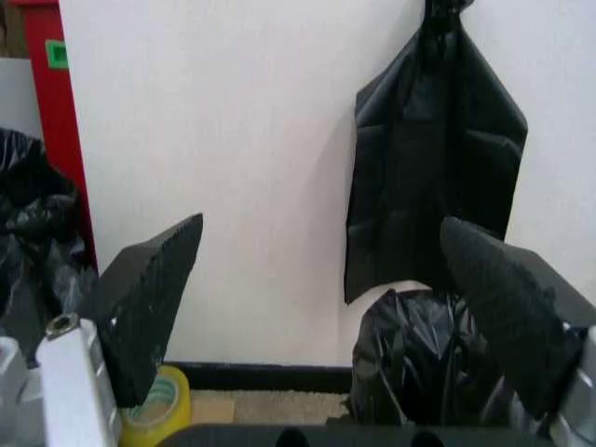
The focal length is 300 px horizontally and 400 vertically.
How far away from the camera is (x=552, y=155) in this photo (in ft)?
1.80

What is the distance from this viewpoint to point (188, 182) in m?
0.54

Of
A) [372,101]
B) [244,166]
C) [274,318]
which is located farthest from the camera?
[274,318]

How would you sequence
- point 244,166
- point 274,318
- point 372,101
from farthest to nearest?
1. point 274,318
2. point 244,166
3. point 372,101

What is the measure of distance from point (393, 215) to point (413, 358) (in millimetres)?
214

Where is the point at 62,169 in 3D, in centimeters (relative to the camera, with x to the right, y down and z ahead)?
(-53.3, -9.6, 68.3)

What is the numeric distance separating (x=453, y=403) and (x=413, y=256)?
0.758ft

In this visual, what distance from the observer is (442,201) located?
54.6cm

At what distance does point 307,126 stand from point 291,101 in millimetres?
42

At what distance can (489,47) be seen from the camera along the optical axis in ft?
1.63

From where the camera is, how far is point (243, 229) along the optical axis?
0.57 meters

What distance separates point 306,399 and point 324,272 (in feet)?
0.74

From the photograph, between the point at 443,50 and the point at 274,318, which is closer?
the point at 443,50

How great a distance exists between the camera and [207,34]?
1.573 feet

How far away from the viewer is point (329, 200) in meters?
0.56

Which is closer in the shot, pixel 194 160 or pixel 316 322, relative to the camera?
pixel 194 160

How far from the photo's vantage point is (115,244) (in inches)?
22.39

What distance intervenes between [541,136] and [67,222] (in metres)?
0.93

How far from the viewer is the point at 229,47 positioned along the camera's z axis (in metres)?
0.49

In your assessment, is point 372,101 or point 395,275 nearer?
point 372,101

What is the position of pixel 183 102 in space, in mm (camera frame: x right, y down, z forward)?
(-189, -154, 507)

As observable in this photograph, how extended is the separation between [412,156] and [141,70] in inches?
18.36

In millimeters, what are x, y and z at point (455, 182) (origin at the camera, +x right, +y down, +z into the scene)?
(279, -56, 525)
